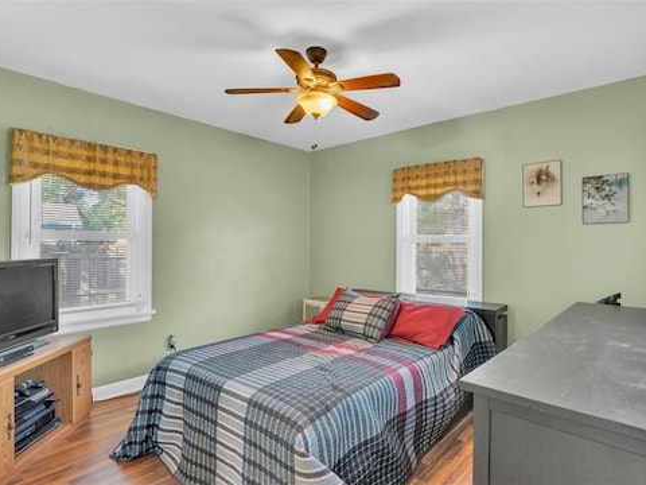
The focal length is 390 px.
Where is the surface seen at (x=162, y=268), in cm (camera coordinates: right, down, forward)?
(-142, 23, 360)

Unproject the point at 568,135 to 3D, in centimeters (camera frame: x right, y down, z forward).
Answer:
(191, -83, 283)

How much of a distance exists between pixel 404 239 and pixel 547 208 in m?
1.37

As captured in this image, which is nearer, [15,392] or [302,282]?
[15,392]

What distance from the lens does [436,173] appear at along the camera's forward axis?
3568mm

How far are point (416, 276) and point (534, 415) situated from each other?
2969 mm

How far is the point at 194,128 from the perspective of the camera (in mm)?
3799

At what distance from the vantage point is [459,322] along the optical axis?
278 centimetres

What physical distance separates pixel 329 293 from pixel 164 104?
257 cm

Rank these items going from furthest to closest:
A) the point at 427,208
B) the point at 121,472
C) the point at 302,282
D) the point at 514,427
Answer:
the point at 302,282 → the point at 427,208 → the point at 121,472 → the point at 514,427

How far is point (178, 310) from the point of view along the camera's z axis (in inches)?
146

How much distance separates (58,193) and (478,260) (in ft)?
11.2

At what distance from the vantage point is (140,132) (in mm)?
3470

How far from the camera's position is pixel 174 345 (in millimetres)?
3610

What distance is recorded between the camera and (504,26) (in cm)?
201

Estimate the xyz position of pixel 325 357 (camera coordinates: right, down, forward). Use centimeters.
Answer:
(2, 74, 248)

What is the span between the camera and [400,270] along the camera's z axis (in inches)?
153

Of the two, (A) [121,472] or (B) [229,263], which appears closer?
(A) [121,472]

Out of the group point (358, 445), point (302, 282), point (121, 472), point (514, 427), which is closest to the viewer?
point (514, 427)

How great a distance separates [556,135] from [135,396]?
4.03 meters

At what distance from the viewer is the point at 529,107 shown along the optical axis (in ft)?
9.91

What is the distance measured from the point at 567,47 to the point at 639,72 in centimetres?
72

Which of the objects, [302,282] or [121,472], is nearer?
[121,472]
